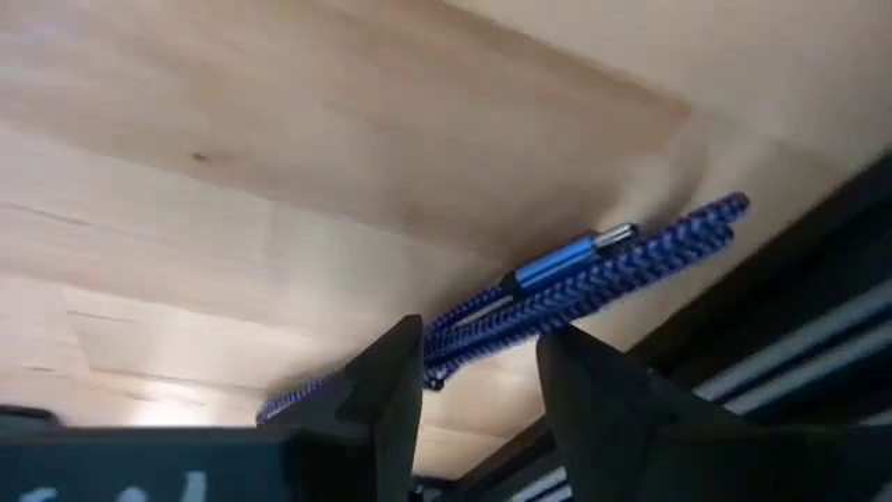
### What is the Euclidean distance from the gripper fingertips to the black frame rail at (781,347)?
6.2 cm away.

